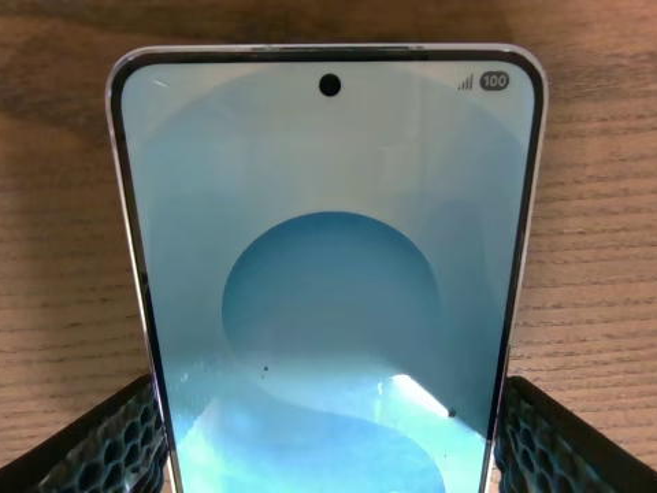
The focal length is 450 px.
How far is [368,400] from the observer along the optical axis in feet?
0.291

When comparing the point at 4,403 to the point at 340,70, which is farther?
the point at 4,403

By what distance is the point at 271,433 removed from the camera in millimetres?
91

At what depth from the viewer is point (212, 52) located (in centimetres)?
6.7

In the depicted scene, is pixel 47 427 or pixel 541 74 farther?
pixel 47 427

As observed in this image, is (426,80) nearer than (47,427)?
Yes

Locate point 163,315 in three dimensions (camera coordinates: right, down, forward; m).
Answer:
(-0.030, 0.012, 0.080)

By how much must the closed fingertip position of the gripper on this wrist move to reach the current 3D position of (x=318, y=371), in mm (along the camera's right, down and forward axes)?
(-1, -10, -9)

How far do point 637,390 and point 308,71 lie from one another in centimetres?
10.3

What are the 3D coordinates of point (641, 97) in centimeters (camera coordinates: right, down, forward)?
(5.7, -2.7, 8.1)

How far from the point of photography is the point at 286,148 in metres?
0.071

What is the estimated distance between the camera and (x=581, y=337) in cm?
9.8

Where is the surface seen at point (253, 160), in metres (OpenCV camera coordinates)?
(-0.012, -0.014, 0.072)

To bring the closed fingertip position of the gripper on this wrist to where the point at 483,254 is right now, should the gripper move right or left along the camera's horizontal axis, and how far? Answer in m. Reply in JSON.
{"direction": "right", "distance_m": 0.029}

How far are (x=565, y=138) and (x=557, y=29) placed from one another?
0.063 ft

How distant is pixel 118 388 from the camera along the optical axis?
9.5cm

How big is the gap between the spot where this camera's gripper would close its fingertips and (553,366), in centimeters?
5.3

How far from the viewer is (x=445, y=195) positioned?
75 millimetres

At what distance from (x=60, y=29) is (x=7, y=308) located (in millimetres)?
54

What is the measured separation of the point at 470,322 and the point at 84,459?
6.9cm

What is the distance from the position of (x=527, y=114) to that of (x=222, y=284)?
0.192 ft

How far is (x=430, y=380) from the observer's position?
8.8cm

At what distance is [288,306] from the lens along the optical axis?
8.1 centimetres
